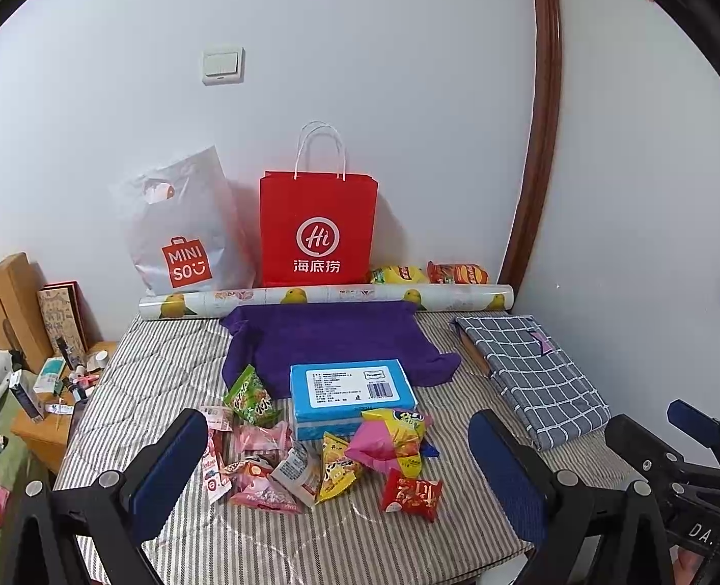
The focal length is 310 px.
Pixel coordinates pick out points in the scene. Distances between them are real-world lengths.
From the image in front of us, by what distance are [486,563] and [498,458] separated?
0.995 feet

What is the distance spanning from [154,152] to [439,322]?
2.468 ft

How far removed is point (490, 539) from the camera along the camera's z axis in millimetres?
255

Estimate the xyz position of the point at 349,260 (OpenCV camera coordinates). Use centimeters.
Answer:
(-2.2, -6.7, 65.3)

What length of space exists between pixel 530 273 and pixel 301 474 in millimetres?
827

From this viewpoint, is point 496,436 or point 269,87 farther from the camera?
point 269,87

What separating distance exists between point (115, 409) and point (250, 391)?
233 millimetres

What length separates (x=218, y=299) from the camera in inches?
22.14

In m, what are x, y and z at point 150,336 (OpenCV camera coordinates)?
(-0.405, 0.077, 0.503)

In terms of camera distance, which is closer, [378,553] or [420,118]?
[378,553]

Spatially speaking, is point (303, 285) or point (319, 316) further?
point (303, 285)

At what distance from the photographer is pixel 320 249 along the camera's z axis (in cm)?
62.8

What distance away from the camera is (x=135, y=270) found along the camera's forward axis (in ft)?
2.133

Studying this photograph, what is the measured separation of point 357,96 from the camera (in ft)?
1.954

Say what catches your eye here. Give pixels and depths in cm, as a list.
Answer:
- white plastic bag (182, 228): 50.4 cm
- counter (294, 554): 22.7 cm
- purple cloth (324, 338): 56.5 cm
- red paper bag (319, 228): 60.6 cm
- pink-and-yellow packet (388, 440): 31.4 cm
- yellow snack bag (337, 468): 28.9 cm

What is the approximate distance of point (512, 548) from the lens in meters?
0.242

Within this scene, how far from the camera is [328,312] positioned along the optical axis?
0.616m

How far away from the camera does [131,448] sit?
0.290 metres
